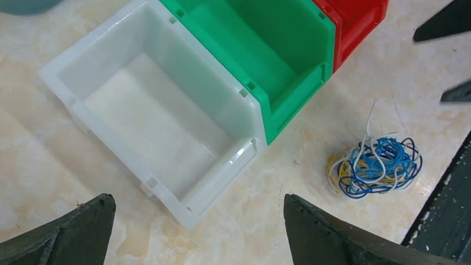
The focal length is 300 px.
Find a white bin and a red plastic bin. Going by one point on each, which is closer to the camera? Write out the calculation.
White bin: pixel (147, 92), depth ≈ 32.0 cm
Red plastic bin: pixel (355, 15), depth ≈ 37.5 cm
Compare the depths: 32.0 < 37.5
Closer to the camera: white bin
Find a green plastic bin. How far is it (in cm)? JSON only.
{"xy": [268, 37], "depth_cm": 34.9}
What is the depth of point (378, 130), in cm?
37.6
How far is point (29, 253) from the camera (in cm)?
7.7
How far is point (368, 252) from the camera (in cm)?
7.8
